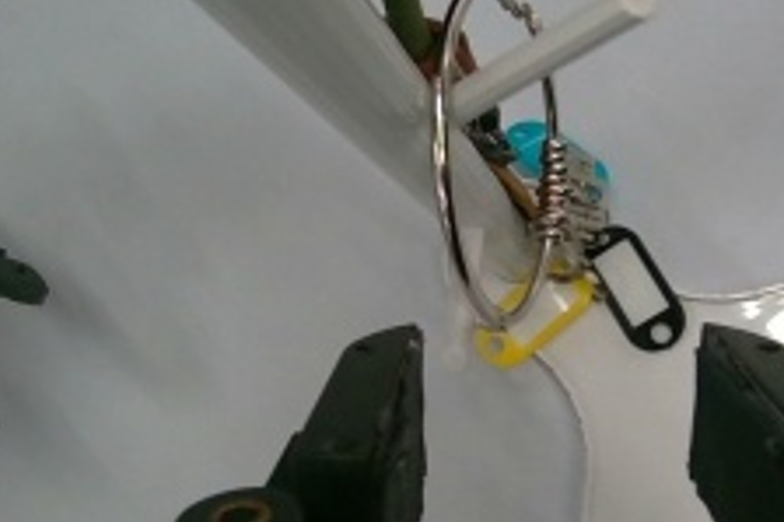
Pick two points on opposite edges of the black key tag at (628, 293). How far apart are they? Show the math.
True span ≈ 2.2 cm
Endpoints: (610, 305), (660, 273)
Span in pixels = √((660 - 610)² + (305 - 273)²) = 59 px
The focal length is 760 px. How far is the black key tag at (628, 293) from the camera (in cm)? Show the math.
Depth = focal length × true span / span in pixels = 760 × 2.2 / 59 = 28.3 cm
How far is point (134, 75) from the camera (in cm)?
34.8
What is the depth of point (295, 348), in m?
0.312
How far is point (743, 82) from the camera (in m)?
0.279
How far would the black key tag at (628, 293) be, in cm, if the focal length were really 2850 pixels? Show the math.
Depth = focal length × true span / span in pixels = 2850 × 2.2 / 59 = 106.3 cm
